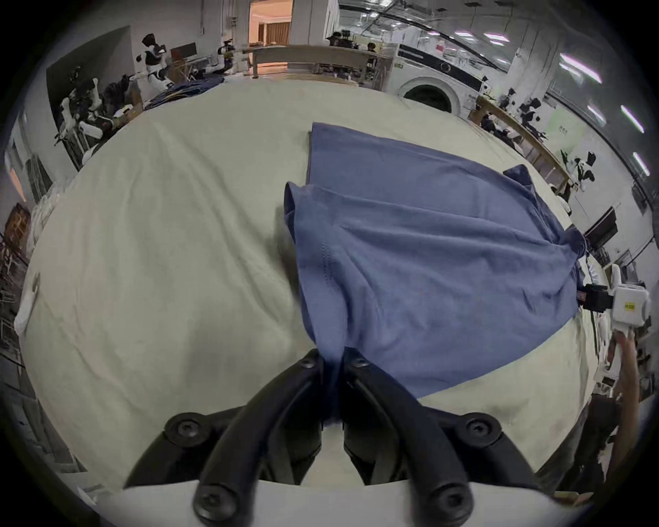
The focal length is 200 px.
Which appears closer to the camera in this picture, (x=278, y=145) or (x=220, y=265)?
(x=220, y=265)

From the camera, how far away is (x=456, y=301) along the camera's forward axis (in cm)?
16.6

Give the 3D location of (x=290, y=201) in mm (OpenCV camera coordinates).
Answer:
(-34, -55, 162)

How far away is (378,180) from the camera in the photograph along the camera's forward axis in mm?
216

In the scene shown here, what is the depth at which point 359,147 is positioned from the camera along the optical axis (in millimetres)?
239

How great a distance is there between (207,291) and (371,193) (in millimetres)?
187

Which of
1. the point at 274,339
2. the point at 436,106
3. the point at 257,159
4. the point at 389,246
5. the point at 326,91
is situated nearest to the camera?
the point at 274,339

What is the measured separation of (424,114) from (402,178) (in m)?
0.45

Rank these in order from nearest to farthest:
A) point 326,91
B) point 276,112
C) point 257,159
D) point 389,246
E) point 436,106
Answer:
point 389,246, point 257,159, point 276,112, point 326,91, point 436,106

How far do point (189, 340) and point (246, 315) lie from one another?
0.159ft

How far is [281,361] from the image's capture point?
0.372ft

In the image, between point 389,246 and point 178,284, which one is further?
point 389,246

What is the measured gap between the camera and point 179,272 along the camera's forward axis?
0.13 metres

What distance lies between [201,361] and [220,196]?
15.0 cm

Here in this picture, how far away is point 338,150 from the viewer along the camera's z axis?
9.09 inches

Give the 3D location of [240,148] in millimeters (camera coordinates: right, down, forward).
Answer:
(-120, -155, 214)

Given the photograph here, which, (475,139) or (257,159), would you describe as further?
(475,139)

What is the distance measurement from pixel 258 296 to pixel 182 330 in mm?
65

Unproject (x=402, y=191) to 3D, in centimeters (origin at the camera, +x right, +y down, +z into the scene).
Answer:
(8.6, -8.7, 21.3)

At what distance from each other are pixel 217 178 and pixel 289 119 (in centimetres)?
19.1

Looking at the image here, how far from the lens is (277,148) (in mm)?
220

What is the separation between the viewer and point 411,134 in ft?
1.03

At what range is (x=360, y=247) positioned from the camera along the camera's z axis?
0.557 ft
